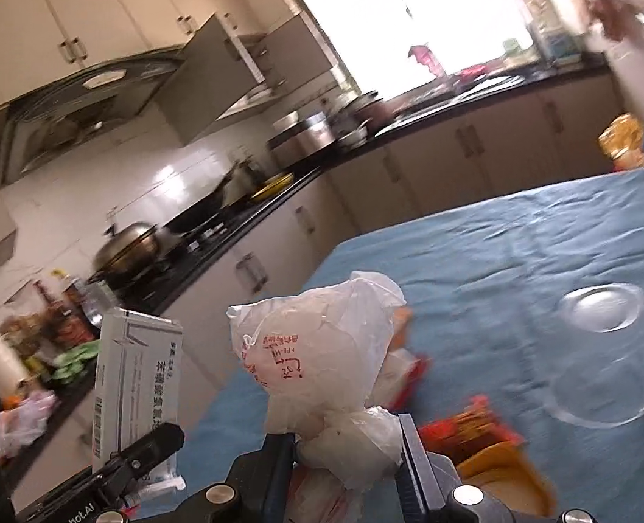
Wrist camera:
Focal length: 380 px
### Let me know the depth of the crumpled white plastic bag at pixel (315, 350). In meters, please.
0.10

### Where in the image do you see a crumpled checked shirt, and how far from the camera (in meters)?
can't see any crumpled checked shirt

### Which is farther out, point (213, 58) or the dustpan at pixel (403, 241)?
dustpan not visible

